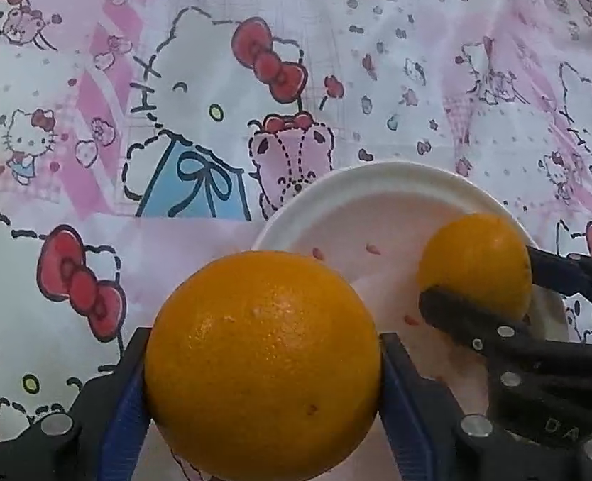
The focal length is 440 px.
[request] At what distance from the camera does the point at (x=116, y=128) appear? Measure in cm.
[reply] 19.0cm.
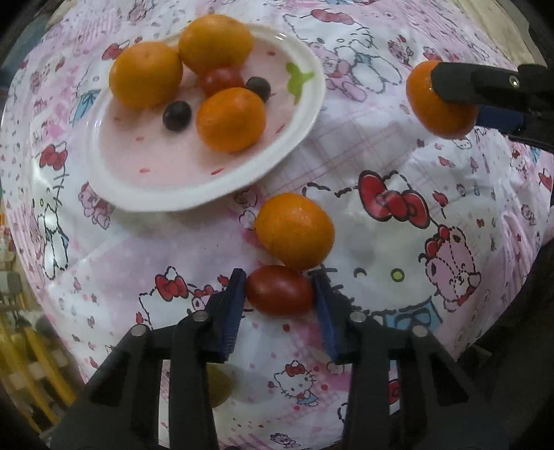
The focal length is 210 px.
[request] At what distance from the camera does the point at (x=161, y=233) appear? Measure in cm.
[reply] 12.6cm.
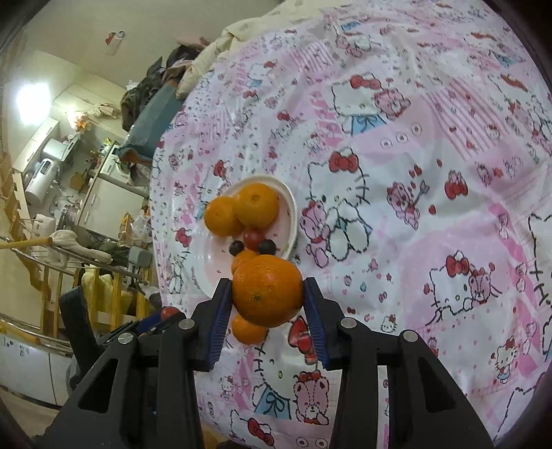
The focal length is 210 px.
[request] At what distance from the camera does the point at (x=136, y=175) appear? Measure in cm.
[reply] 80.5cm.
